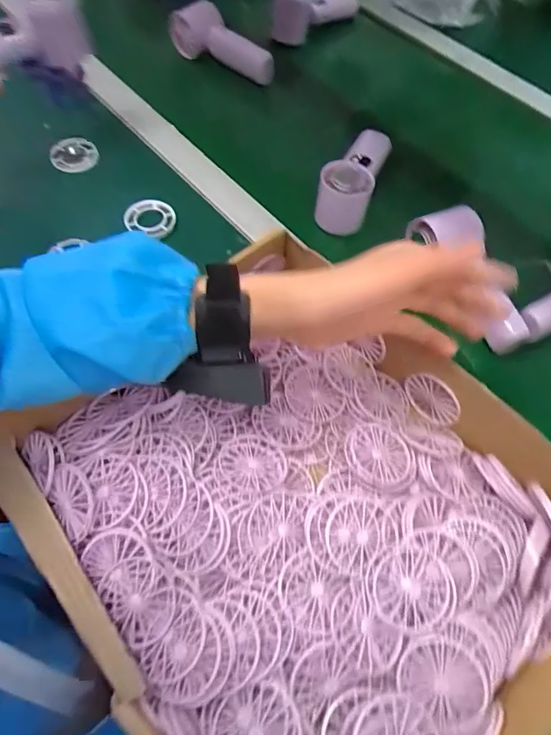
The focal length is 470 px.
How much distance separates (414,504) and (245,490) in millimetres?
121

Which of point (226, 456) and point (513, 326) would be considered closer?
point (226, 456)

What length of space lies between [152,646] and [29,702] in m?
0.067

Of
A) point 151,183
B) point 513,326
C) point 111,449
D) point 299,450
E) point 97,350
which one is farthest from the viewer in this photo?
point 151,183

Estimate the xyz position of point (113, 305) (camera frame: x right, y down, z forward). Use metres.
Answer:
(-0.091, -0.035, 0.266)

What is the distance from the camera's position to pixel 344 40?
71.0 cm

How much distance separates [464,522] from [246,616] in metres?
0.157

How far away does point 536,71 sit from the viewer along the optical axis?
871 mm

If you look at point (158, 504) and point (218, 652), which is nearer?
point (218, 652)

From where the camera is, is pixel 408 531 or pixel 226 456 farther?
pixel 226 456

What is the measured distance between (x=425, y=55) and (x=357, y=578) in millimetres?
762

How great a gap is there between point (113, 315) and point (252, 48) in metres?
0.504

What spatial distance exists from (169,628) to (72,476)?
11.5 centimetres

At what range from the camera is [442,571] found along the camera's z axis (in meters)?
0.304

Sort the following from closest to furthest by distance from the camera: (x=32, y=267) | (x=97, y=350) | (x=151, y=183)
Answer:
(x=97, y=350) → (x=32, y=267) → (x=151, y=183)

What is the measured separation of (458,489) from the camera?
0.353 m

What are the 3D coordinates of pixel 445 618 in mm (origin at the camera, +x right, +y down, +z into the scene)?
(106, 157, 295)

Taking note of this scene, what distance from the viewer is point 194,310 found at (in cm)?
30.0

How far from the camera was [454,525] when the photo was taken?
0.322 meters

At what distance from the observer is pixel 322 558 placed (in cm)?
31.6

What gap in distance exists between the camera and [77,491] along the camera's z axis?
316 millimetres

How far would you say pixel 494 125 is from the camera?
2.639ft

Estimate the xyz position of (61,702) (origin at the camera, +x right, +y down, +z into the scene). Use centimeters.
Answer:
(-12.0, 18.8, 26.5)
